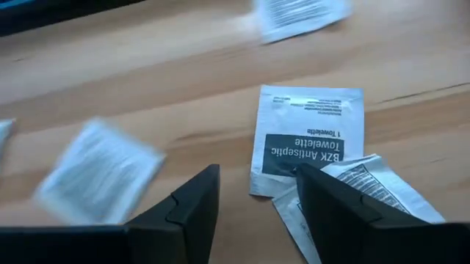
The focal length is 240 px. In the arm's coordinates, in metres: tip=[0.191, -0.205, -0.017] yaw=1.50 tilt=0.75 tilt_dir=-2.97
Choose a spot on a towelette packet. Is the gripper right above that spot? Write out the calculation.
Towelette packet: at (305, 139)
Going straight down, the gripper lands at: (261, 173)
Offset right in the picture ≈ 0.021 m
Offset up in the picture ≈ 0.015 m
Picture right, in the arm's axes = (cos(yaw), sin(yaw)) = (cos(1.50), sin(1.50)) = (0.071, 0.997)
Picture up, in the arm's axes = (-sin(yaw), cos(yaw)) = (-0.997, 0.071)
Move = offset right × picture right + offset up × picture up = 0.021 × (0.071, 0.997) + 0.015 × (-0.997, 0.071) = (-0.013, 0.022) m
New position = tip + move = (0.191, -0.205) + (-0.013, 0.022) = (0.178, -0.183) m
Length of the move = √((-0.013)² + 0.022²) = 0.026 m
Lined up (within 0.02 m)? 0.026 ≥ 0.02, so no
